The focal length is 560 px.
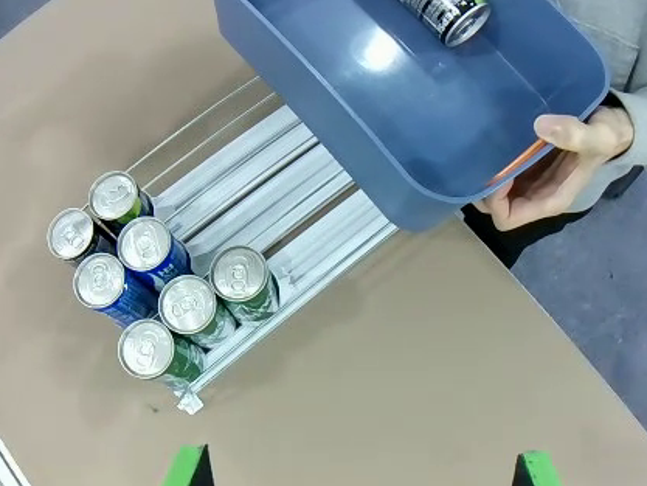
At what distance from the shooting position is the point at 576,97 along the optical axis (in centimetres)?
40.6

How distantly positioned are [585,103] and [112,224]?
0.44 meters

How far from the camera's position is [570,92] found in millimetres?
417

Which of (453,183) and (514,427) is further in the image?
(514,427)

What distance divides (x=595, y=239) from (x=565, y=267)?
145 millimetres

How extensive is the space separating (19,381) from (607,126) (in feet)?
2.19

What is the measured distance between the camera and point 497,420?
1.889ft

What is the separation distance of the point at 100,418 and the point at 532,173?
516mm

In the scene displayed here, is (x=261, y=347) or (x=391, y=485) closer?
(x=391, y=485)

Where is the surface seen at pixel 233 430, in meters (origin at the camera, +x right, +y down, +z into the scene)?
(-0.099, 0.201, 0.576)

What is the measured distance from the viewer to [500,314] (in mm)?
613

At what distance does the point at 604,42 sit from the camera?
46.0 cm

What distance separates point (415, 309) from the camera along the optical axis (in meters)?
0.61

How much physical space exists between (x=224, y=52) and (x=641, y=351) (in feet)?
4.75

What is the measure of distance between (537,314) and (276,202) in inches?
13.00

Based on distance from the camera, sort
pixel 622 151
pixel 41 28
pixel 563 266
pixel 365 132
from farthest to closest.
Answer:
pixel 563 266 > pixel 41 28 > pixel 622 151 > pixel 365 132

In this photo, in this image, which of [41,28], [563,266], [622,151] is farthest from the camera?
[563,266]

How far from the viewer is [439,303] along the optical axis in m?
0.62

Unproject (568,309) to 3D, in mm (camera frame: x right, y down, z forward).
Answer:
(717, 185, 1523)

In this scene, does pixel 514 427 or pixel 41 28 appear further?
pixel 41 28

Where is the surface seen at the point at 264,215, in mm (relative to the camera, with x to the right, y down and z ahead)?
(-68, -33, 646)

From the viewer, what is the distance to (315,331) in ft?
2.00

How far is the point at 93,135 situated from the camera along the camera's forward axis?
0.69 m
